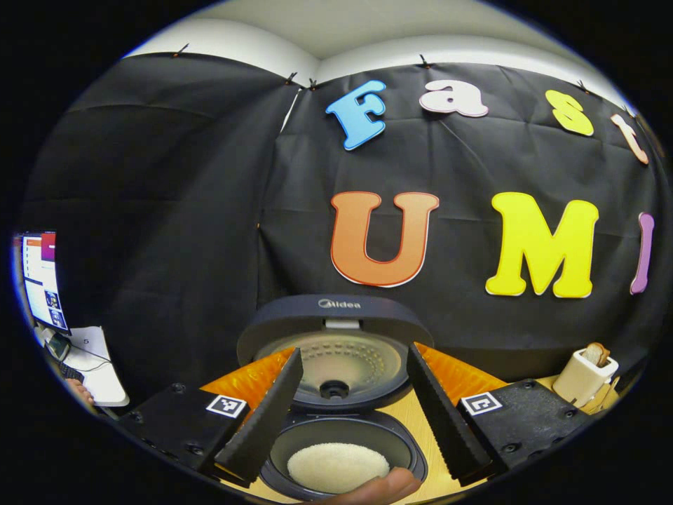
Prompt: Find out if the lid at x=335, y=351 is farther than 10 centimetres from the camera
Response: yes

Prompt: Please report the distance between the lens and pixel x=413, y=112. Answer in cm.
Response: I'd say 52.1 centimetres.

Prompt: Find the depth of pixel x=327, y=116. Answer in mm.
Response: It's roughly 681 millimetres from the lens.

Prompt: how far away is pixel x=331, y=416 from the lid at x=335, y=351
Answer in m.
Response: About 0.151 metres.

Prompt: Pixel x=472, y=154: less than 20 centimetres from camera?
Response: no

